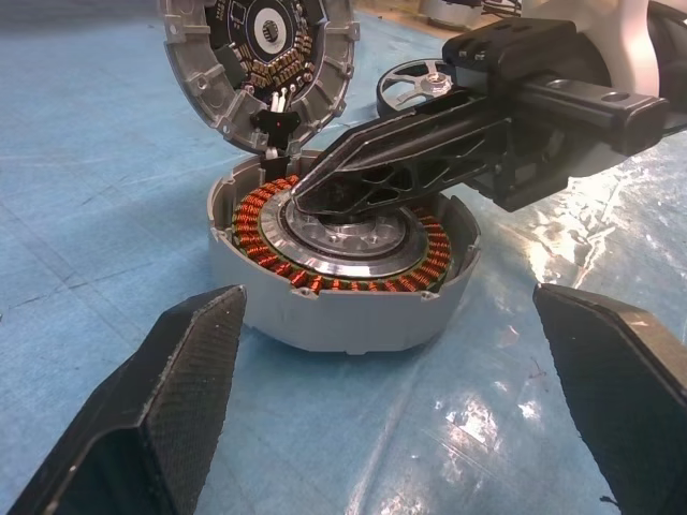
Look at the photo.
Tell me which of the spot at x=559, y=140 and the spot at x=526, y=259 sits nearer to the lens.
Answer: The spot at x=559, y=140
Check the photo: how much farther is the spot at x=444, y=313 than the spot at x=616, y=120 (m)?
Answer: 0.029 m
Can you tell how far the spot at x=526, y=141 is from the camera (m)?
Answer: 0.142 m
Of the spot at x=608, y=334 and the spot at x=353, y=370, which lies nearer to the camera?
Answer: The spot at x=608, y=334
